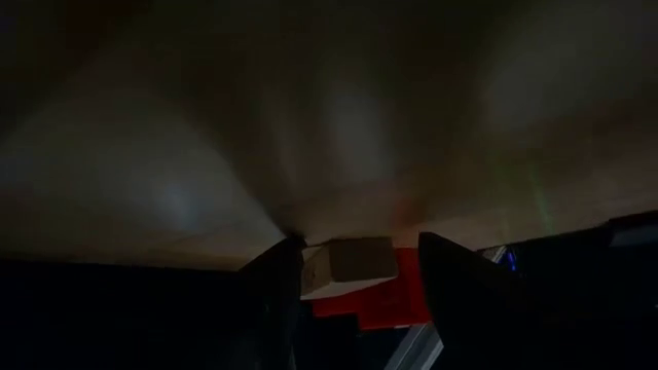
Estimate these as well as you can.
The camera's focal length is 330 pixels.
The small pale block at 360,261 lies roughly 0.3 inches from the fingertips.
